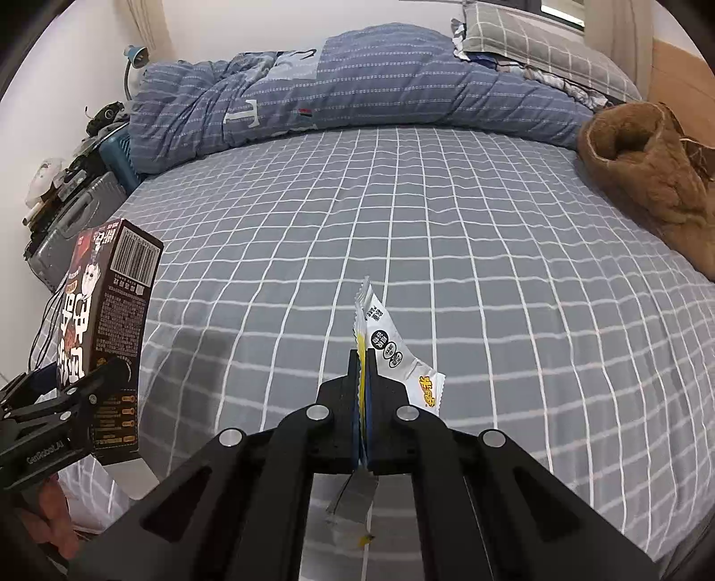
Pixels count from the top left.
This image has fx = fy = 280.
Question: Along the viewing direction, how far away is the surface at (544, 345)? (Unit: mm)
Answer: 220 mm.

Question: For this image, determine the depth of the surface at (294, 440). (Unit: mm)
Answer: 65 mm.

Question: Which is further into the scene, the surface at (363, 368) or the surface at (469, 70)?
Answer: The surface at (469, 70).

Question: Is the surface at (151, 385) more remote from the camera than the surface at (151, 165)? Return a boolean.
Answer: False

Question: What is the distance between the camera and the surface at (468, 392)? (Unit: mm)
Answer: 207 mm.

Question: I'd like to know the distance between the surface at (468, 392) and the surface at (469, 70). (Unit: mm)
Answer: 719 mm.

